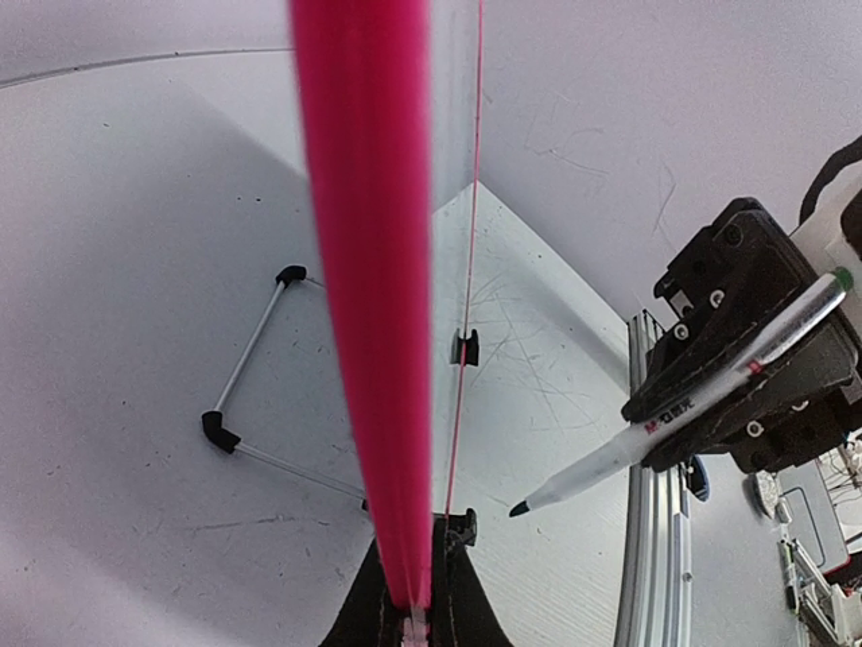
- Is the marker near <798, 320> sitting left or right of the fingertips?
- right
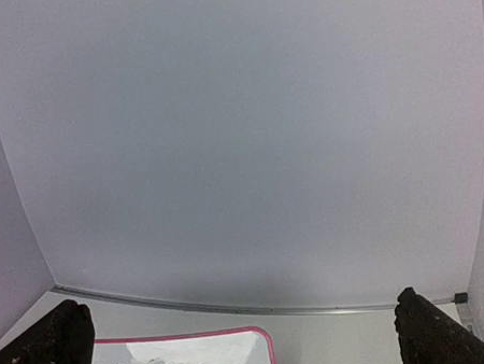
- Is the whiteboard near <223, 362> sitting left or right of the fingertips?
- left
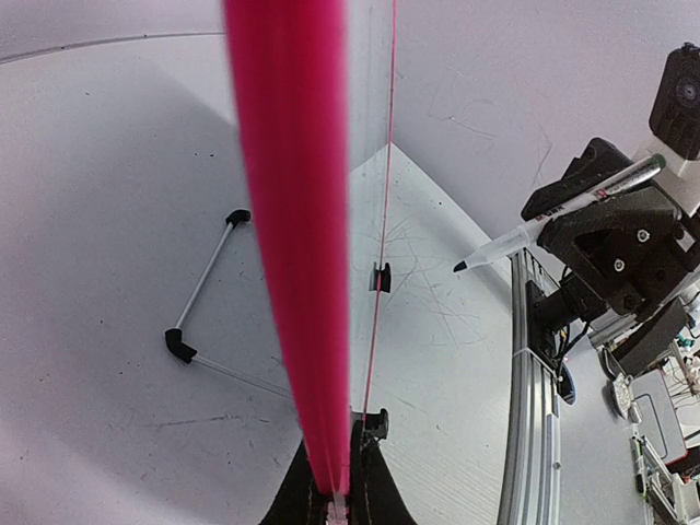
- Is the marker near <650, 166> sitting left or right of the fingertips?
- right
